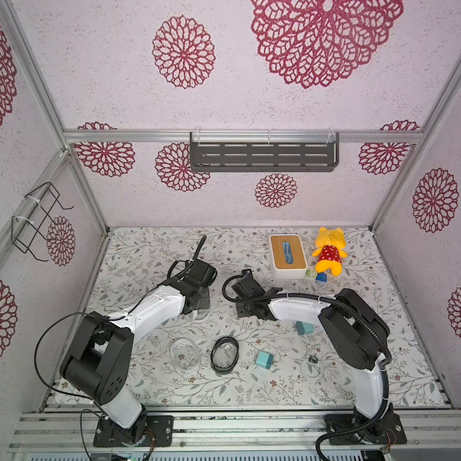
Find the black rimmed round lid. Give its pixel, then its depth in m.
(224, 352), 0.893 m
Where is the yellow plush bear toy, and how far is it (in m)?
(329, 253), 1.064 m
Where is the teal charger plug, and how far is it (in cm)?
(264, 359), 86.1 cm
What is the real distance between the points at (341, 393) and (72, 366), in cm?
71.2
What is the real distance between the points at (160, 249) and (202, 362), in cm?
50.0
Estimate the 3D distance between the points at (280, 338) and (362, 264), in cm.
46.9
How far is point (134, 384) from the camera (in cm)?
83.6
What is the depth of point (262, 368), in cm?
85.6
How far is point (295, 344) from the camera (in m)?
0.91
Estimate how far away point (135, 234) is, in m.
1.22
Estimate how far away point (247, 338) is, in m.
0.93
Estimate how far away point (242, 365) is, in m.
0.87
